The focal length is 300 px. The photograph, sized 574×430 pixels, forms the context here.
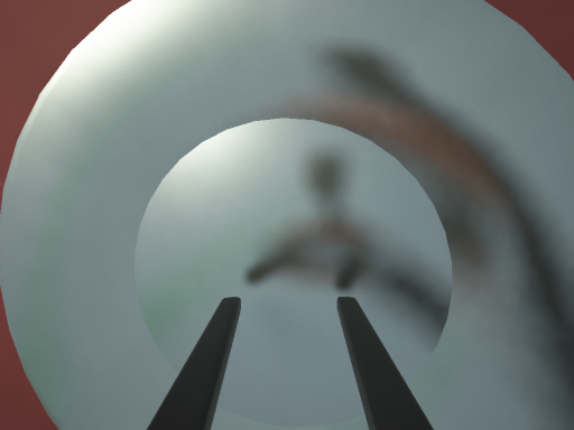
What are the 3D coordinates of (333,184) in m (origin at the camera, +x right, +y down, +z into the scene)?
(0.018, -0.012, 0.120)

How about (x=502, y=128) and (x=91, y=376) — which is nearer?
(x=502, y=128)

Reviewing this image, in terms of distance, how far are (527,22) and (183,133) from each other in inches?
5.23

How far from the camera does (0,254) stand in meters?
0.12

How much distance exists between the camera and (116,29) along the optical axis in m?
0.11

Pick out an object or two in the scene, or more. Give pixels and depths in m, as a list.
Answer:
- plate [297,213]: 0.123 m

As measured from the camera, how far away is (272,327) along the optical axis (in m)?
0.13

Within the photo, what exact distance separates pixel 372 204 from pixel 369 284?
0.107 feet

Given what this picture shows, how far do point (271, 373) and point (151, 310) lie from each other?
60mm

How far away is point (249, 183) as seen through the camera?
0.12 meters

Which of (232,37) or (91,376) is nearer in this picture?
(232,37)

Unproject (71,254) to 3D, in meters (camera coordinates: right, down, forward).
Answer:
(-0.091, 0.017, 0.129)

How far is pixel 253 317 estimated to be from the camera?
0.430 ft

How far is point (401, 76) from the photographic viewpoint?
0.344ft

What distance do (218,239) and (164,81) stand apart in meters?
0.06

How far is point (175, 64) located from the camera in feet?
0.37

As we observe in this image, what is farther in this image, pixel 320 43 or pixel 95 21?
pixel 95 21

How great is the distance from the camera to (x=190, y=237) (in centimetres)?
13.0
